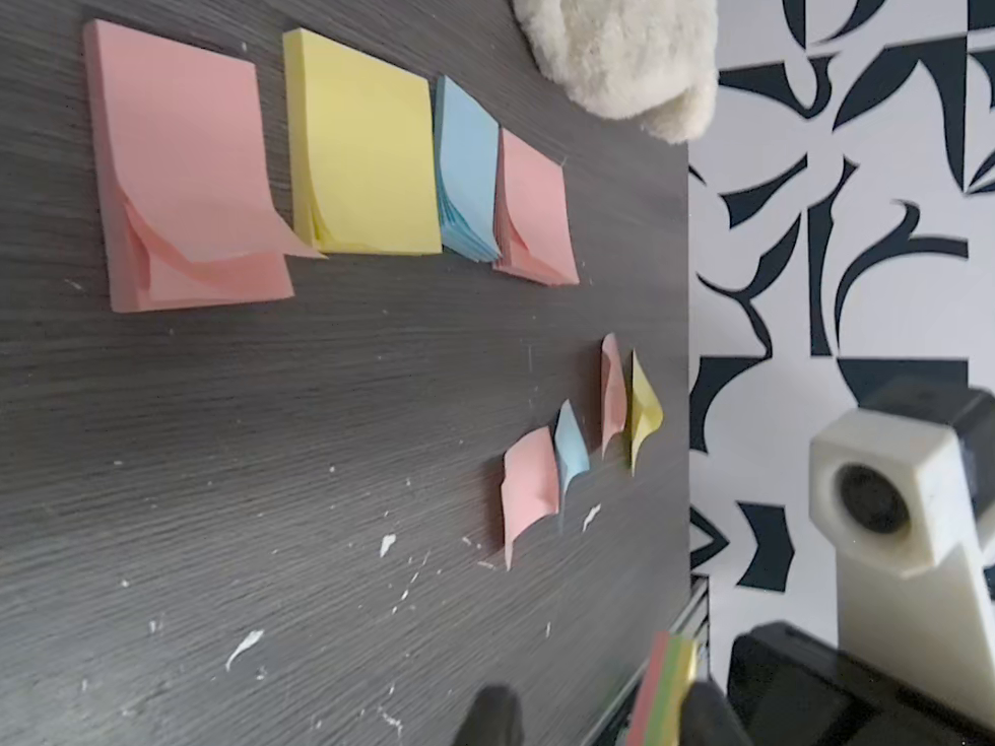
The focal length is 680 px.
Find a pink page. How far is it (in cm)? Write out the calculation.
Location: (199, 233)
Edge pixels: (189, 46), (217, 303)
Span in the image = sqrt((217 - 189)^2 + (303 - 46)^2) = 259 px
Physical span: about 7.5 cm
Depth = focal length * physical span / span in the image = 680 * 7.5 / 259 = 19.7 cm
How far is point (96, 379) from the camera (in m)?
0.191
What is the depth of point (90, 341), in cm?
19.0
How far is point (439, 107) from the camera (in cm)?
33.3
